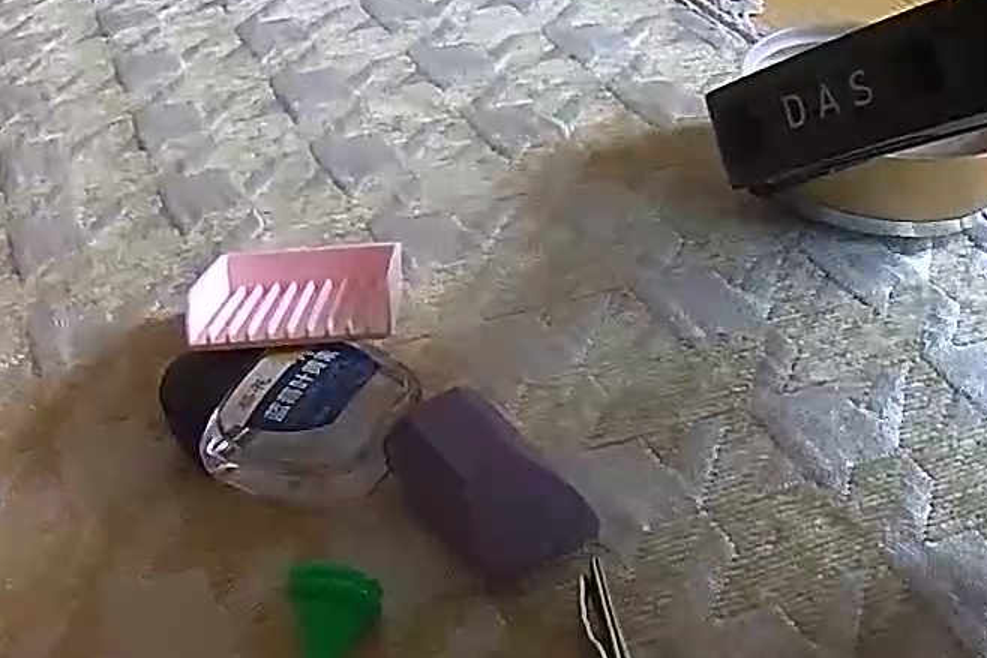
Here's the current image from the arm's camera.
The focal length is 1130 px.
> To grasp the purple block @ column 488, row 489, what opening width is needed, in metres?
0.023m.
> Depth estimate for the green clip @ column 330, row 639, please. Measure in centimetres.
17.9cm.
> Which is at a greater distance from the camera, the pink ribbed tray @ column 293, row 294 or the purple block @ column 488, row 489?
The pink ribbed tray.
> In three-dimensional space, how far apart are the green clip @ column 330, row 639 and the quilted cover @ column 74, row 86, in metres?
0.248m.
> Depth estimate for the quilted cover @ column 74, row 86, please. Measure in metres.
0.314m.
